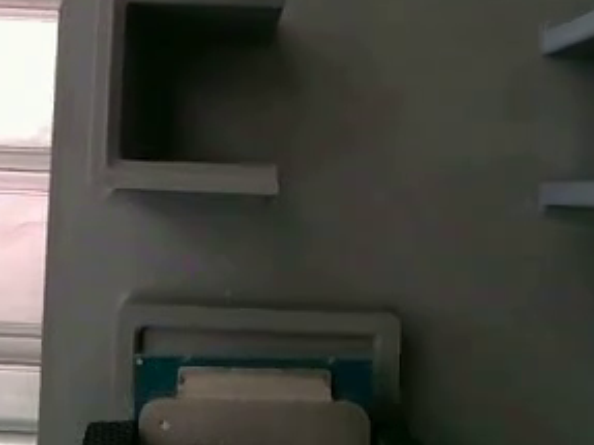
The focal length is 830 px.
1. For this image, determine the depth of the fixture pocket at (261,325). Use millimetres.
170 millimetres
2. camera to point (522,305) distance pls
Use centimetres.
18.9 centimetres
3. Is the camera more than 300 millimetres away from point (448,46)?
no
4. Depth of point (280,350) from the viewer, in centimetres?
16.7 centimetres
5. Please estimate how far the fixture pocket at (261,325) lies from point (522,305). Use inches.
2.3 inches
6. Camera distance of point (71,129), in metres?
0.177 metres
